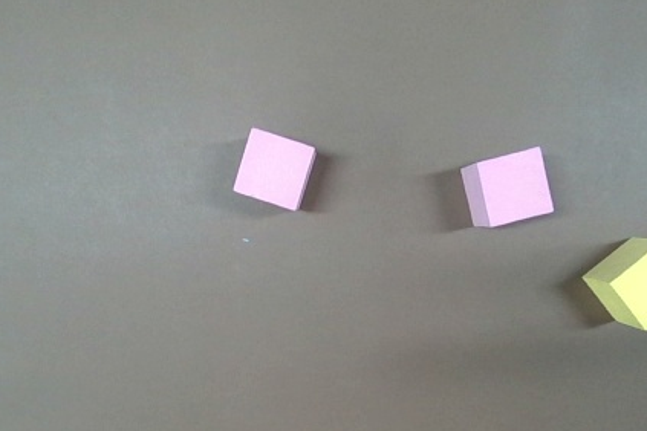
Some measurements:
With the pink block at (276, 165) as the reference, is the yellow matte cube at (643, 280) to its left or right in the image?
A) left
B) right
B
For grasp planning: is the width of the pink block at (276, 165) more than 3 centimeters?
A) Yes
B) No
A
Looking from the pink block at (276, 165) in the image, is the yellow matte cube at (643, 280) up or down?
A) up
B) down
B
